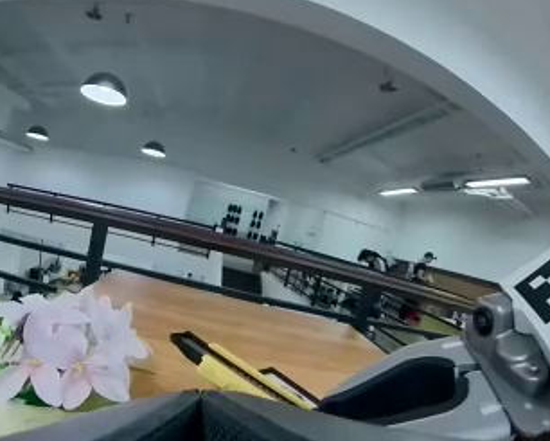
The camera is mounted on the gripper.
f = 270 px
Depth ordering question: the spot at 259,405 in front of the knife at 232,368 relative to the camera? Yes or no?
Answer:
Yes.
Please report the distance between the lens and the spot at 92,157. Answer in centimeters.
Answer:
523.6cm or so.
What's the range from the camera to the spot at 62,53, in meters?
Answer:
It's about 3.225m away.
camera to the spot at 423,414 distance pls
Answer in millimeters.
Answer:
It's 122mm away.
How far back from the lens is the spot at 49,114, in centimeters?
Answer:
That's 473.2cm.
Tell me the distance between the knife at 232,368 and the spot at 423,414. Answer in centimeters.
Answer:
Estimated: 10.9cm.
